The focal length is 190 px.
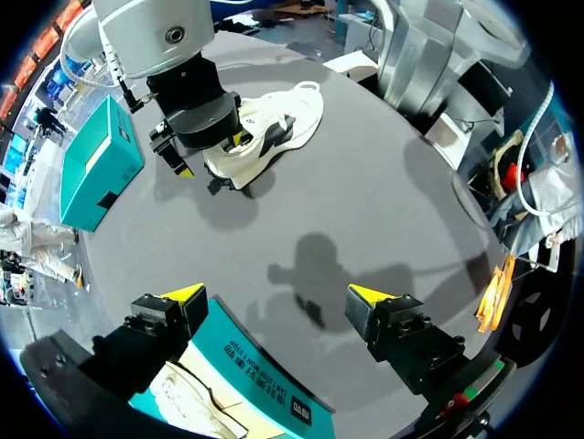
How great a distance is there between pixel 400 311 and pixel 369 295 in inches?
0.99

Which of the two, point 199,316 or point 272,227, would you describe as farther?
point 272,227

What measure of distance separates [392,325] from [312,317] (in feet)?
0.92

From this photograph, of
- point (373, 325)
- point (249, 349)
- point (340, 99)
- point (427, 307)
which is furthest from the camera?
point (340, 99)

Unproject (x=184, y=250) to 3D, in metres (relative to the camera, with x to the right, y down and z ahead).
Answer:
(-0.217, 0.063, 0.346)

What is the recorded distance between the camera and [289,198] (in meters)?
0.36

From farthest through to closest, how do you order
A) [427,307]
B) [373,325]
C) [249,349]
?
1. [427,307]
2. [249,349]
3. [373,325]

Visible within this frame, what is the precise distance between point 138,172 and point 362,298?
57.6 cm

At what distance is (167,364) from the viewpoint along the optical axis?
0.25 metres

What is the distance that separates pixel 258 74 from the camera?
1.502ft

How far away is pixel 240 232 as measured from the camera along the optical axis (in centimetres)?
35.2

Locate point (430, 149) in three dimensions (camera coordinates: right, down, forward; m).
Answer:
(0.358, -0.177, 0.381)

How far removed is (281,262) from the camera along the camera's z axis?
337 mm

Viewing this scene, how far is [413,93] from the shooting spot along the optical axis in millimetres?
531

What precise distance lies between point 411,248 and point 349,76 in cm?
85.3

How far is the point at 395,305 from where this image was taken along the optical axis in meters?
0.07

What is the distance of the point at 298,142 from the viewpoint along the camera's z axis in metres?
0.38

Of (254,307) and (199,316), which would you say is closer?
(199,316)

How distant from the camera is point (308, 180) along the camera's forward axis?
37.1 cm

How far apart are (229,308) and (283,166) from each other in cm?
29.5

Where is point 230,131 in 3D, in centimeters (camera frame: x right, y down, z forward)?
(-6.1, -8.8, 17.2)

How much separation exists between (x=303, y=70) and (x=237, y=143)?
379mm

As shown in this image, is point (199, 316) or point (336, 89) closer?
point (199, 316)
